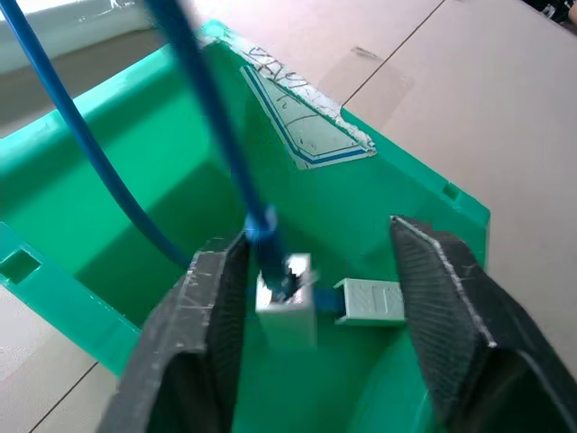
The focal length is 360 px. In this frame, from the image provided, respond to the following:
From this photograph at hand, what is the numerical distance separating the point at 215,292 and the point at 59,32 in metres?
0.254

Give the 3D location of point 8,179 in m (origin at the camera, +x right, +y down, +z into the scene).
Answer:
(-0.093, -0.013, 0.116)

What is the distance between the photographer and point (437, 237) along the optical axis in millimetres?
79

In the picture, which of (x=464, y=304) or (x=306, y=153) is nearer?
(x=464, y=304)

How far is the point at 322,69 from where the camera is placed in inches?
11.32

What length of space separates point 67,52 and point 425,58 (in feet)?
0.979

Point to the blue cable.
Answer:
[223,136]

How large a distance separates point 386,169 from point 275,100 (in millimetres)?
57

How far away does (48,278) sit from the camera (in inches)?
3.86

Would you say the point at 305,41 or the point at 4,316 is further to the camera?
the point at 305,41

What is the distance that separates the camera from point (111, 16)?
250mm

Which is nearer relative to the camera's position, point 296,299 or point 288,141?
point 296,299

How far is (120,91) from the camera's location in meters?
0.141

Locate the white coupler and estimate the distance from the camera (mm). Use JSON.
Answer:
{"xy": [286, 299], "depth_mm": 101}

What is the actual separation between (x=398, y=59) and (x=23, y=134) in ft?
0.983

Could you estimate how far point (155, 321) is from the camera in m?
0.061

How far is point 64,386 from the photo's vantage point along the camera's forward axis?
0.468 ft

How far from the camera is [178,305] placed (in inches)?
2.49

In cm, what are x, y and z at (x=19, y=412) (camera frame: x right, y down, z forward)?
(-10.3, 7.5, 13.5)
